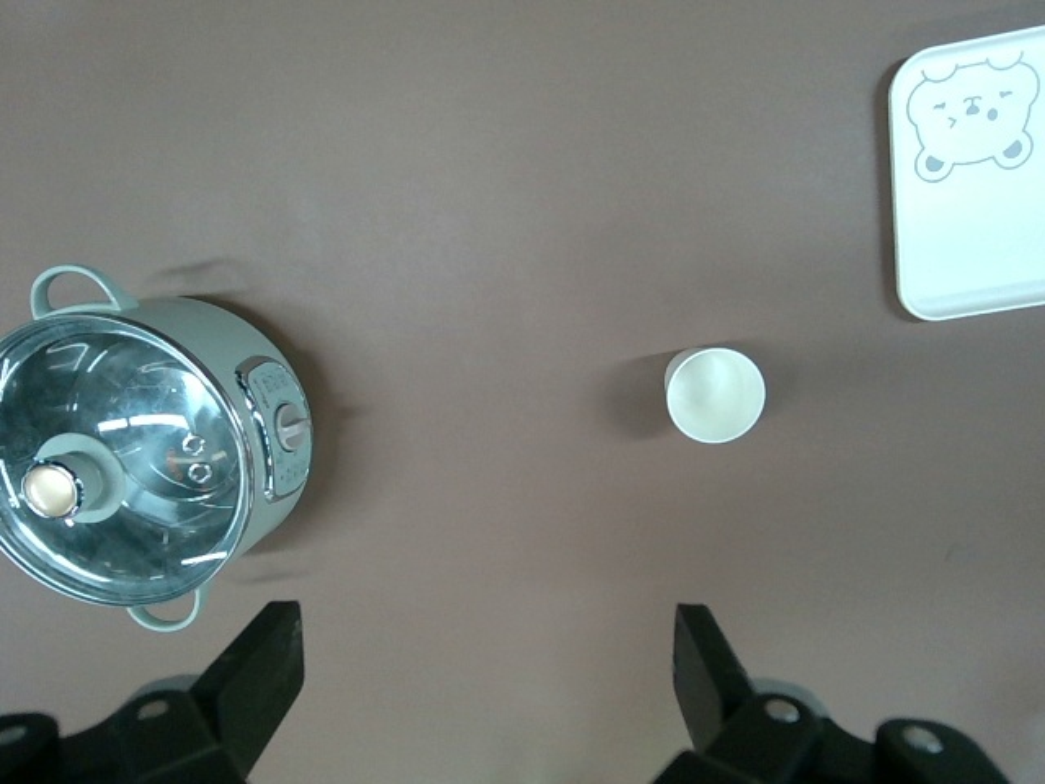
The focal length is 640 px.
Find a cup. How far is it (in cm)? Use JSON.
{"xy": [712, 384], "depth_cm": 50.4}
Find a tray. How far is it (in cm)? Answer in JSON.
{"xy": [967, 105], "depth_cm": 51.7}
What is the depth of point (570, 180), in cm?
55.3
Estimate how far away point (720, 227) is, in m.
0.554
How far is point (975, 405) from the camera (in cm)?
57.0
